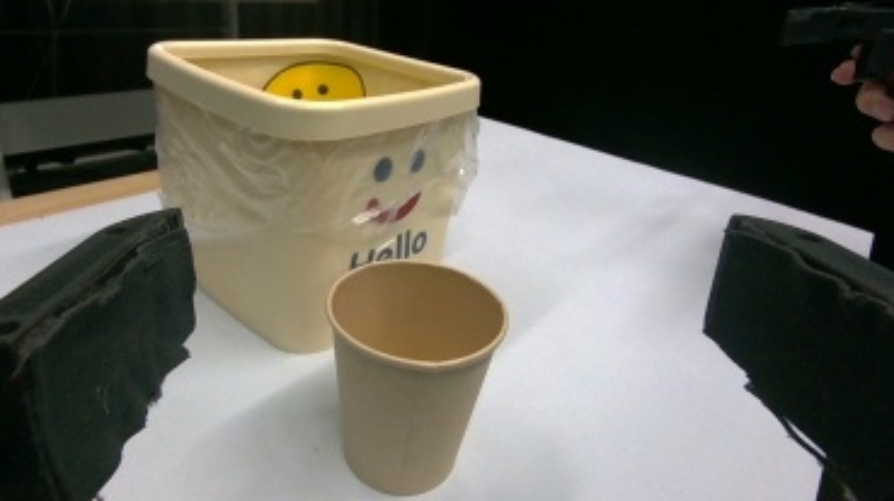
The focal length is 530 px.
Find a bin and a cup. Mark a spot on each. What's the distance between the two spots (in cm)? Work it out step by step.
Bin: pixel (318, 129), depth ≈ 23.8 cm
Cup: pixel (415, 313), depth ≈ 25.7 cm
Offset in the image plane ≈ 9.8 cm
Depth offset = 25.7 − 23.8 = 1.9 cm
Distance = √(offset in the image plane² + depth offset²) = √(9.8² + 1.9²) = 10.0 cm
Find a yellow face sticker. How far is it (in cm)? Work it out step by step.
Position in the image: (316, 83)
Opposite edges: (270, 82), (362, 82)
Span in the image = 362 − 270 = 92 px
True span ≈ 6.8 cm
Distance from the camera = focal length × true span / span in the image = 530 × 6.8 / 92 = 39.2 cm
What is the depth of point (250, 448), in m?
0.241
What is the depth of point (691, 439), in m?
0.270
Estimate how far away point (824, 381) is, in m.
0.063
